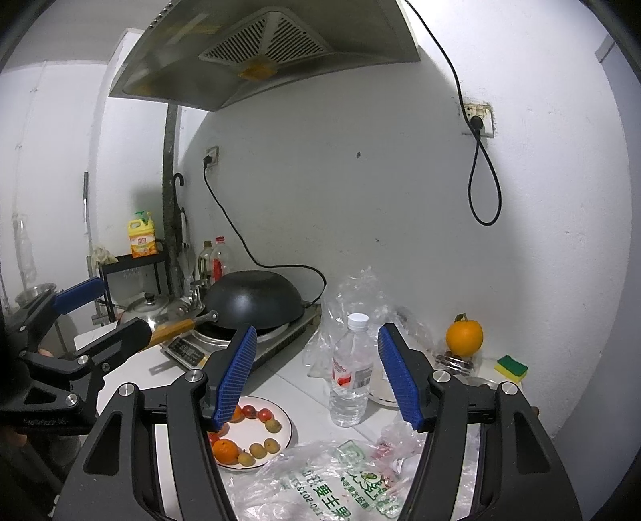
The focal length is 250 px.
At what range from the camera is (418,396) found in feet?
0.24

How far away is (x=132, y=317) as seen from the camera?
670mm

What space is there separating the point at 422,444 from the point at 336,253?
1.831 ft

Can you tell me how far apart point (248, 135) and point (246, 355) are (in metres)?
0.92

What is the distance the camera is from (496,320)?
51.0 cm

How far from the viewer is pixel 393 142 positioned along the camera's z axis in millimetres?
576

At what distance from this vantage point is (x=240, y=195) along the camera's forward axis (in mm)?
889

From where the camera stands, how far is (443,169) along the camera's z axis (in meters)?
0.53

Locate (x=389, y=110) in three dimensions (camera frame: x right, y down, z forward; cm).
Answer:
(19.7, -41.2, 55.9)

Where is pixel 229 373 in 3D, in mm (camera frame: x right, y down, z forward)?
(-34, 43, 85)

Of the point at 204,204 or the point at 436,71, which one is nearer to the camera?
the point at 436,71

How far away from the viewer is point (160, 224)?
113.9cm

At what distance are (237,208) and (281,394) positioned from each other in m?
0.70

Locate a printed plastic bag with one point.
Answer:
[332,480]

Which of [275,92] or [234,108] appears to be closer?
[275,92]

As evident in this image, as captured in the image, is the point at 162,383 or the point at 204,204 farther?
the point at 204,204

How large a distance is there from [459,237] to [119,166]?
146.4 cm

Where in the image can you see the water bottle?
(350, 372)

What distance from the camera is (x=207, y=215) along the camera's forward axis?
3.352 feet
